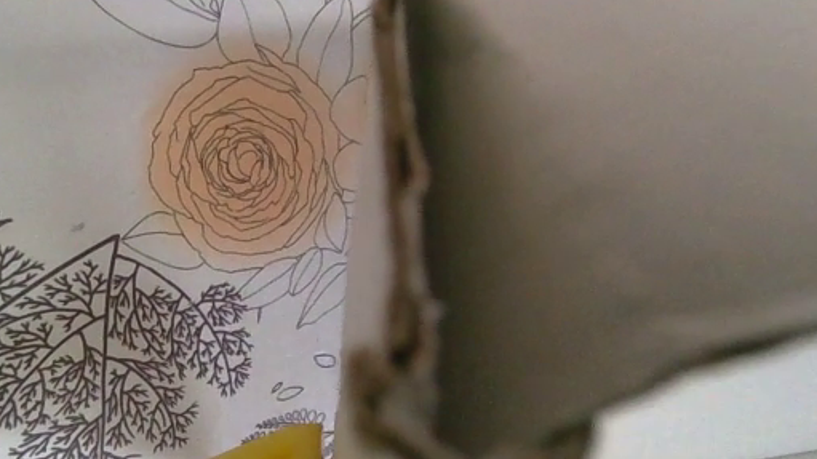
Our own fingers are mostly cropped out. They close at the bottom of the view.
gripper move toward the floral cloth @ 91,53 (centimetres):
left 4, up 5 and forward 4
